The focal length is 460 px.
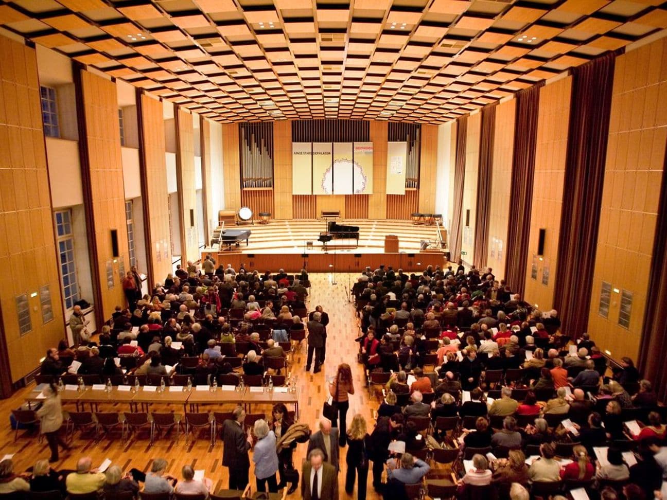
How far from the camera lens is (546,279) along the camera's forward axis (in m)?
13.8

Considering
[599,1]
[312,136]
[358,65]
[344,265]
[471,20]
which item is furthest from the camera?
[312,136]

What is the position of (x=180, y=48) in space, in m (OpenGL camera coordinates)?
(-3.91, 5.16, -11.84)

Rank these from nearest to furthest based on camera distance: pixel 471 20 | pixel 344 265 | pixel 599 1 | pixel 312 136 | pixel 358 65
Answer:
pixel 599 1 → pixel 471 20 → pixel 358 65 → pixel 344 265 → pixel 312 136

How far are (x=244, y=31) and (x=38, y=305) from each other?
7.85 m

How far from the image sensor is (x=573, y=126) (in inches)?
495

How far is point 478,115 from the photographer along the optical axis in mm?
20234

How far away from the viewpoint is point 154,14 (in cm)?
936

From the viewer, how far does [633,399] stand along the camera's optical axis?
24.7ft

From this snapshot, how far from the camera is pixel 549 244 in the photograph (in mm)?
13656

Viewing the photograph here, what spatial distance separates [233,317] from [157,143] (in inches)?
318

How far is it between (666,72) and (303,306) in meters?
9.83

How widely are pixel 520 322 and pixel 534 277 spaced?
3.88 m

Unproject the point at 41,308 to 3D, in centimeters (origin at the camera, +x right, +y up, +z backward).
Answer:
(-652, -132, -1036)

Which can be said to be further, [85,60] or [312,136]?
[312,136]

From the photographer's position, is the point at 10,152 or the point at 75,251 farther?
the point at 75,251

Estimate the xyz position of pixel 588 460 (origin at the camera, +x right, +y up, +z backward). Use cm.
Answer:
(314, -260, -570)

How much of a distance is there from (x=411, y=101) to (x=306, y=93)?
4.55 m

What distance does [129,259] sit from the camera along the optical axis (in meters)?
15.0

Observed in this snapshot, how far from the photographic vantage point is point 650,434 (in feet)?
20.4

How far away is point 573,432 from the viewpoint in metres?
6.80

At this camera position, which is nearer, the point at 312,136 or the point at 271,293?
the point at 271,293

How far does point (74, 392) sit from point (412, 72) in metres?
12.6
